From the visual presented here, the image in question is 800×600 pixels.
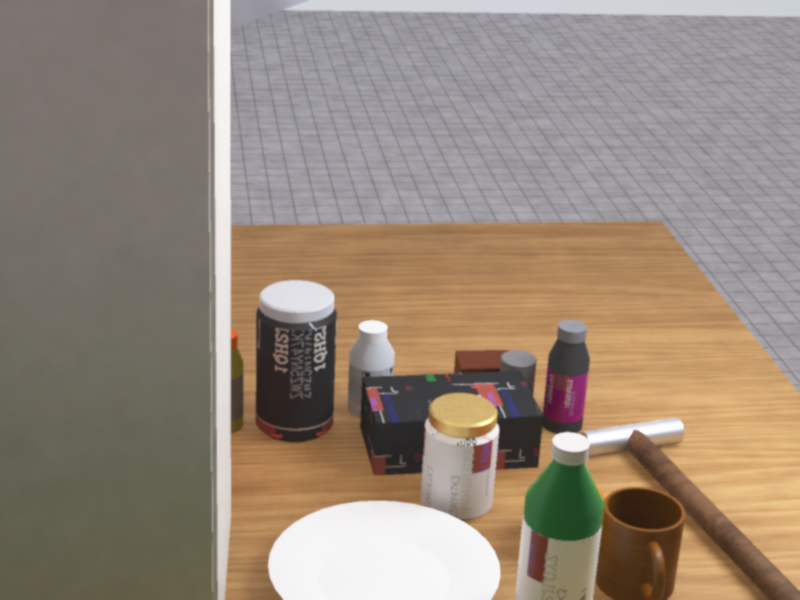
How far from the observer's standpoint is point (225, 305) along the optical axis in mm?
1185

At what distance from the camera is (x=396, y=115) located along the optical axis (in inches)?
180.59

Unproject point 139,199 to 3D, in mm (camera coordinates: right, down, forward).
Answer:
(-175, -68, 982)

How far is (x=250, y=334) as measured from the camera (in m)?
1.734

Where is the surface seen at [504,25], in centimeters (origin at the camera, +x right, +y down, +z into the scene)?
(40.8, -107.2, 569.3)

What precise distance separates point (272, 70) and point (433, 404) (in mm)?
3734

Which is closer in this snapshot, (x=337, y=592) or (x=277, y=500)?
(x=337, y=592)

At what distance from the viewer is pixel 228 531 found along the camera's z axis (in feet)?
4.359

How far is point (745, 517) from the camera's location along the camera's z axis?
1423mm

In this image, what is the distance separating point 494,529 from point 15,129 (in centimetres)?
63.9

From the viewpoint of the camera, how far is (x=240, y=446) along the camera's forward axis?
1.500 meters

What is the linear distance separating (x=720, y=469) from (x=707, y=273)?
6.936ft

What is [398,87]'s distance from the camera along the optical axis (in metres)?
4.865

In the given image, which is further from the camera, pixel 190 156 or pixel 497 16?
pixel 497 16

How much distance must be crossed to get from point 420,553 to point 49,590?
0.363m

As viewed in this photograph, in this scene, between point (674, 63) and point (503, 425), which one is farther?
point (674, 63)

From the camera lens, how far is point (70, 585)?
1110mm
